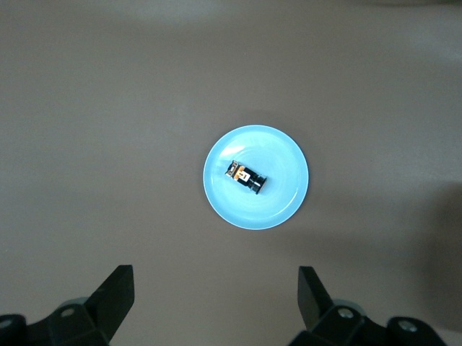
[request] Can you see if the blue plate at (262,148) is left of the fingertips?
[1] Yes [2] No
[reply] 2
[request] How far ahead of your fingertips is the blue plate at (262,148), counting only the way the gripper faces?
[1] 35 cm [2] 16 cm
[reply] 1
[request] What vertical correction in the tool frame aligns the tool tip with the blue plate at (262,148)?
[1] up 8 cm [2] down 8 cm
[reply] 1
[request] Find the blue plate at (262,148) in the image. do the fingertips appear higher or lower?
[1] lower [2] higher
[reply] 1
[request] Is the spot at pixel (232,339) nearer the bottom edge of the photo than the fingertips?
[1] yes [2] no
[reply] 1
